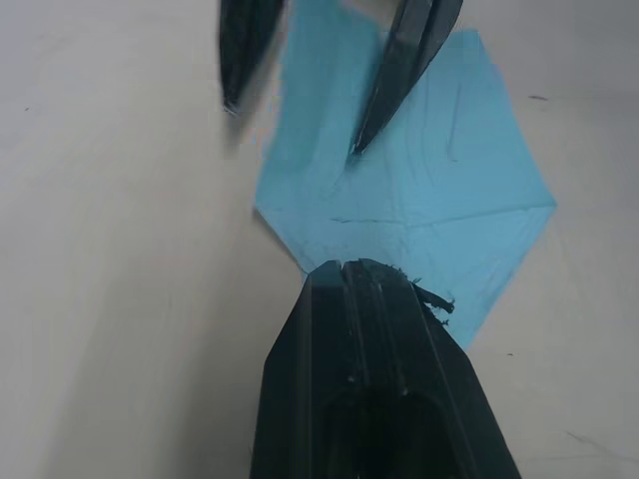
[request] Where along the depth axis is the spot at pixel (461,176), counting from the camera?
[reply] 115 millimetres
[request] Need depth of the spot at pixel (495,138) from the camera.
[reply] 121 millimetres
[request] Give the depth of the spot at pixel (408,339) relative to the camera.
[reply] 62 millimetres
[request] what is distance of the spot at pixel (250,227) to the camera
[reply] 107 millimetres
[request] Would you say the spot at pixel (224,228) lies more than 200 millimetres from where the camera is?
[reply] No
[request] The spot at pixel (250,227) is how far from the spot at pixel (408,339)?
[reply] 59 millimetres
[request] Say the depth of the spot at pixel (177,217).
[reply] 109 millimetres
